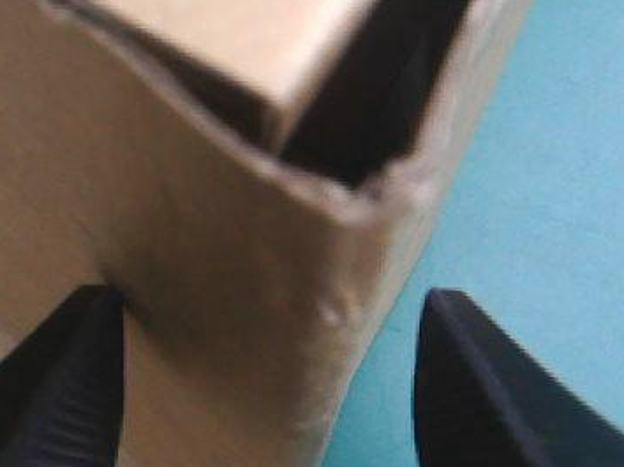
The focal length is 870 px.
**Operator question: how far should I jog the arm left/right and up/down to center on the box at (170, 6)? I need it in cm.**
I'd say 0.9 centimetres to the left and 5.6 centimetres up.

